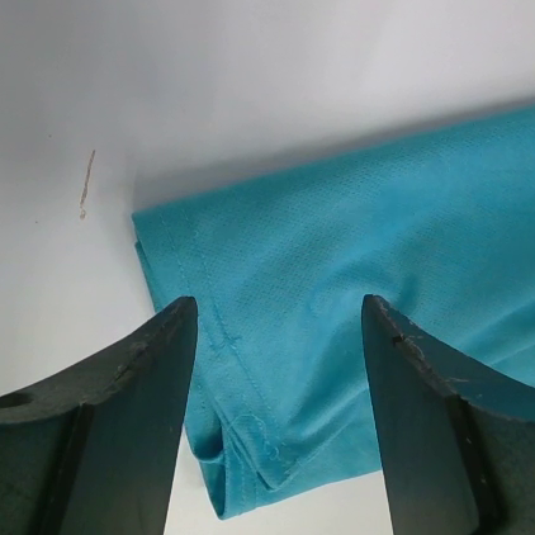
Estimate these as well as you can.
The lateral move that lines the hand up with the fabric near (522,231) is 4.4 inches to the right.
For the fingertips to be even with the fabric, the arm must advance 2.6 inches.
